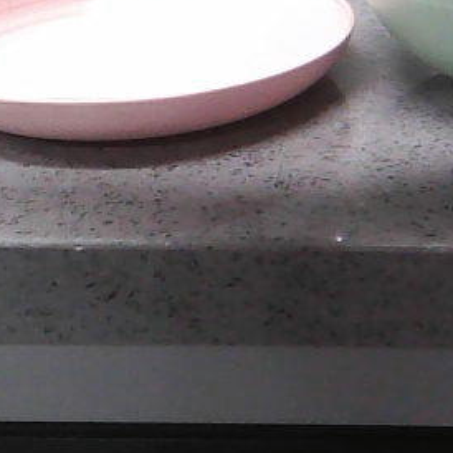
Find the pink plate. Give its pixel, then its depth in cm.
(15, 55), 40.0 cm
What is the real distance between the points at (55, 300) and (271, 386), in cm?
8.5
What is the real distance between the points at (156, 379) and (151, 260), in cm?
6.7
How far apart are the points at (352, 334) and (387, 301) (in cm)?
1.7
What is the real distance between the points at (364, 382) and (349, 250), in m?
0.070
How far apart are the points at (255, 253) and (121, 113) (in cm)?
7.3
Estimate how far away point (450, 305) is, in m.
0.257
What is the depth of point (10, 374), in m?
0.296
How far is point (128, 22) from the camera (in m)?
0.444
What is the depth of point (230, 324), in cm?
26.3
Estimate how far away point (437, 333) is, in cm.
26.2
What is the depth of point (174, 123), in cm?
29.3
